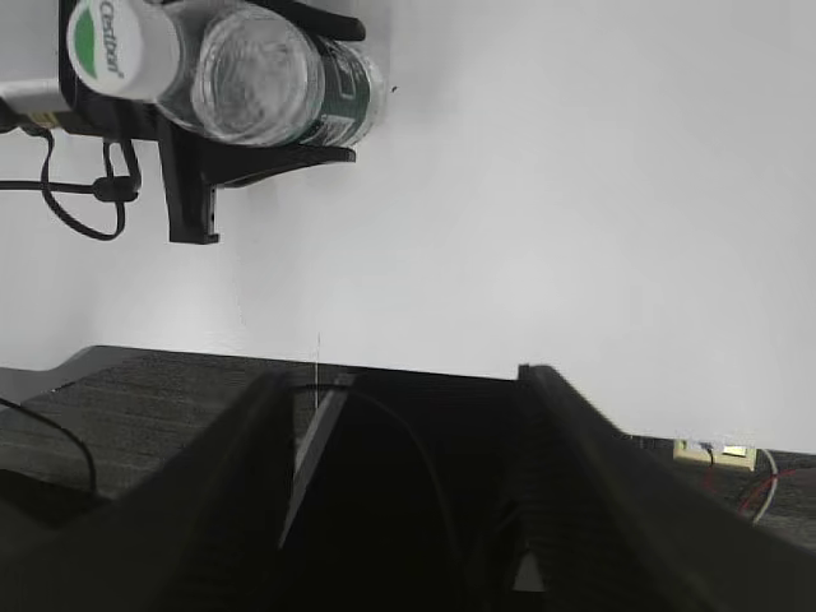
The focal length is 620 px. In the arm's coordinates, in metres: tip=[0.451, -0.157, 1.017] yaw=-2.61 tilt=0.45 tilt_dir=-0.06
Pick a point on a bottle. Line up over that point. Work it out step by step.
Bottle: pixel (231, 70)
Going straight down, the gripper lands at: (560, 255)
Error right in the picture ~ -0.113 m
Error up in the picture ~ 0.084 m
Picture right, in the arm's axes = (cos(yaw), sin(yaw)) = (cos(-2.61), sin(-2.61)) = (-0.862, -0.507)
Picture up, in the arm's axes = (-sin(yaw), cos(yaw)) = (0.507, -0.862)
Move = error right * picture right + error up * picture up = -0.113 * (-0.862, -0.507) + 0.084 * (0.507, -0.862) = (0.140, -0.015) m
Target = tip + move = (0.451, -0.157) + (0.140, -0.015) = (0.591, -0.172) m
Distance to move = sqrt(0.140**2 + (-0.015)**2) = 0.141 m
Lined up to begin with (within 0.02 m)? 0.141 >= 0.02, so no
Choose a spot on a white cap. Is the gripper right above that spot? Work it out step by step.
White cap: pixel (123, 41)
Going straight down, the gripper lands at: (560, 255)
Error right in the picture ~ -0.120 m
Error up in the picture ~ 0.087 m
Picture right, in the arm's axes = (cos(yaw), sin(yaw)) = (cos(-2.61), sin(-2.61)) = (-0.862, -0.507)
Picture up, in the arm's axes = (-sin(yaw), cos(yaw)) = (0.507, -0.862)
Move = error right * picture right + error up * picture up = -0.120 * (-0.862, -0.507) + 0.087 * (0.507, -0.862) = (0.148, -0.014) m
Target = tip + move = (0.451, -0.157) + (0.148, -0.014) = (0.599, -0.171) m
Distance to move = sqrt(0.148**2 + (-0.014)**2) = 0.149 m
Lined up (within 0.02 m)? 0.149 >= 0.02, so no
